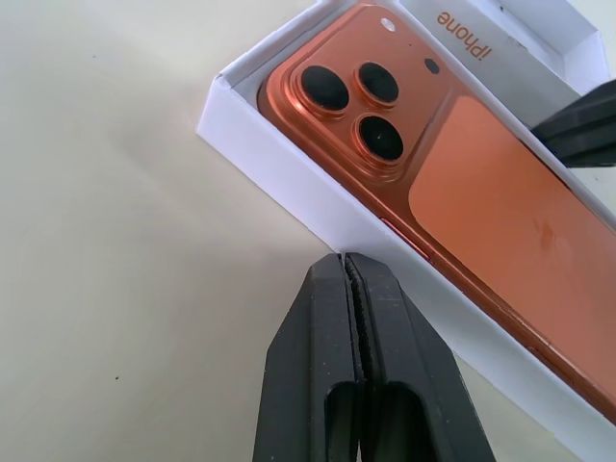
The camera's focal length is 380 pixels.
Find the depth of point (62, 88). about 9.4cm
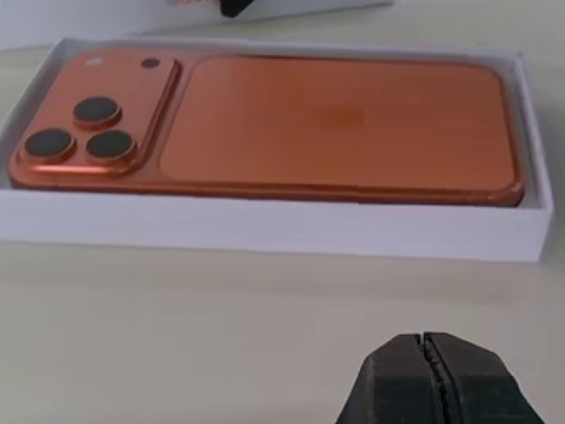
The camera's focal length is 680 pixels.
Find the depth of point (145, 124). about 22.4cm
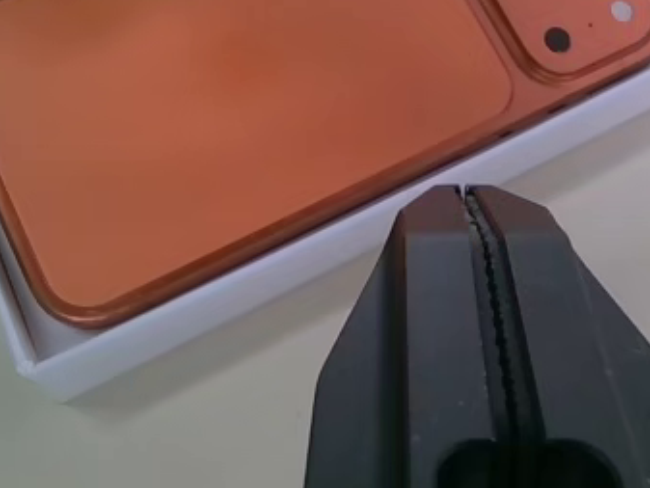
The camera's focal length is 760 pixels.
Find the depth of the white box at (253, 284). about 16.1cm
